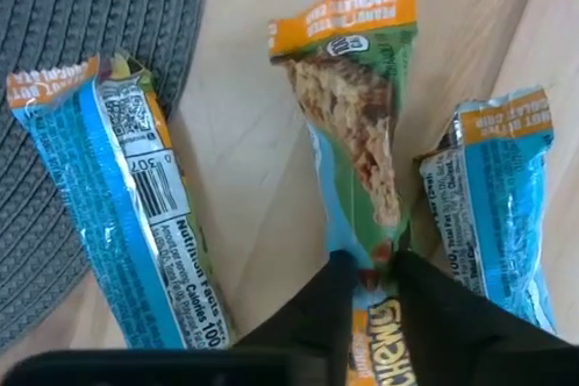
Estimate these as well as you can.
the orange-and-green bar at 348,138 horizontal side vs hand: Left.
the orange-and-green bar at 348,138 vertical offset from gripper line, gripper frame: 0.038 metres up.
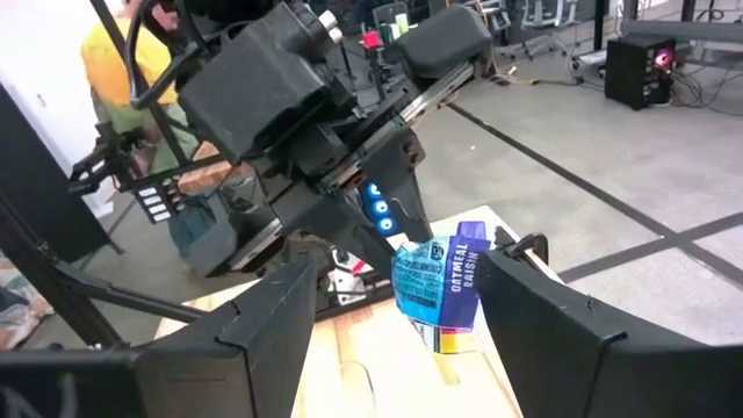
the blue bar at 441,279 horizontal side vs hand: Right.
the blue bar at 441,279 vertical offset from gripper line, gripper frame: 0.008 metres down.
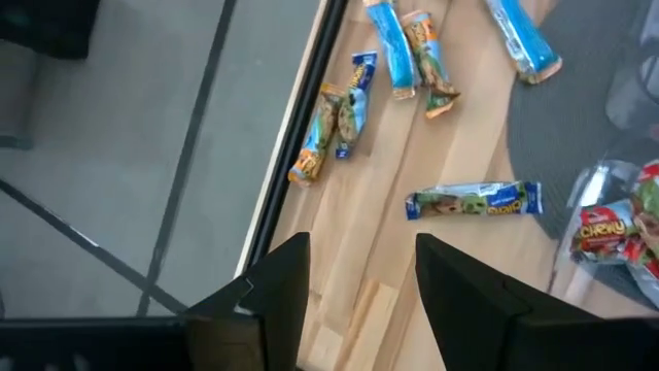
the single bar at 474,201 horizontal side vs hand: Right.
